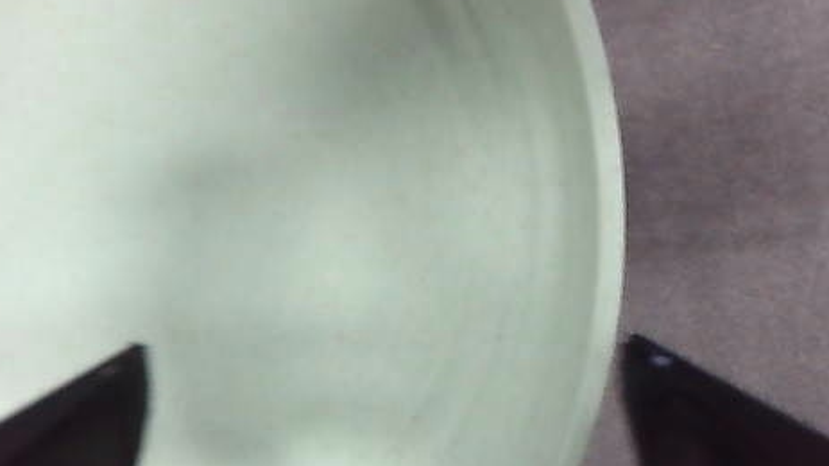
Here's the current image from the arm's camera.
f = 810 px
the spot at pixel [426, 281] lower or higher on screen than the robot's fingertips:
higher
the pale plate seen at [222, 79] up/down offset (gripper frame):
up 3.2 cm
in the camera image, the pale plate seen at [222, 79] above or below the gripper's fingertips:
above
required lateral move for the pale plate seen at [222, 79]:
left
